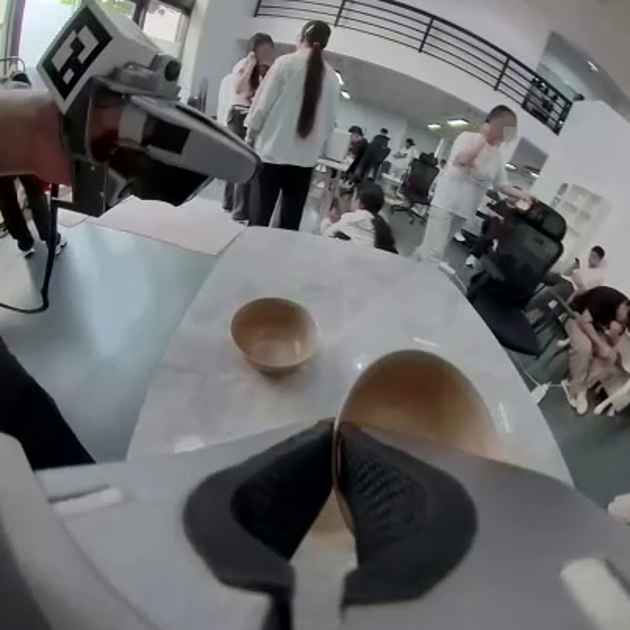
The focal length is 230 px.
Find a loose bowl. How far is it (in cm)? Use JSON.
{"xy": [274, 335], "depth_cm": 34.4}
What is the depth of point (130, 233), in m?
1.606
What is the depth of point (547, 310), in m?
2.806
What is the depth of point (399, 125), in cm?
496.0
